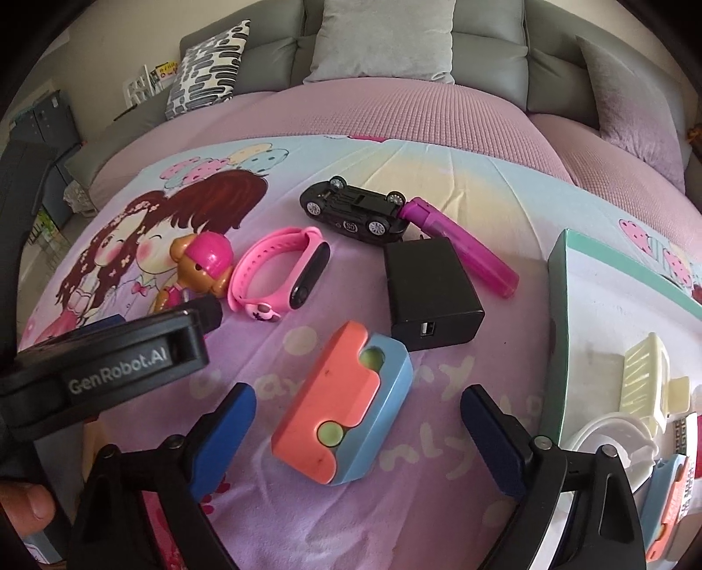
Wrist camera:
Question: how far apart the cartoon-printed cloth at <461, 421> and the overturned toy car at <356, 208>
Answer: The Euclidean distance from the cartoon-printed cloth at <461, 421> to the overturned toy car at <356, 208> measures 13.2 cm.

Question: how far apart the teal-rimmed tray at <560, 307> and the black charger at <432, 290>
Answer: The Euclidean distance from the teal-rimmed tray at <560, 307> to the black charger at <432, 290> measures 7.1 cm.

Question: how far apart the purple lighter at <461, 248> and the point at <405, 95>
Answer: The Euclidean distance from the purple lighter at <461, 248> to the point at <405, 95> measures 44.6 cm.

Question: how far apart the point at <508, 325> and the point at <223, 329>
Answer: The Euclidean distance from the point at <508, 325> to the point at <223, 329> measures 16.2 cm.

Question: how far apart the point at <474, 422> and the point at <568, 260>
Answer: The Euclidean distance from the point at <474, 422> to the point at <568, 260> measures 12.7 cm.

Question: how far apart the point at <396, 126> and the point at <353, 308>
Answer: The Euclidean distance from the point at <396, 126> to the point at <353, 308> measures 30.0 cm.

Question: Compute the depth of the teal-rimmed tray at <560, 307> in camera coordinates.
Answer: The teal-rimmed tray at <560, 307> has a depth from the camera of 11.0 cm.

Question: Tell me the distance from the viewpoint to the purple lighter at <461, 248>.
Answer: The purple lighter at <461, 248> sits 14.0 cm from the camera.

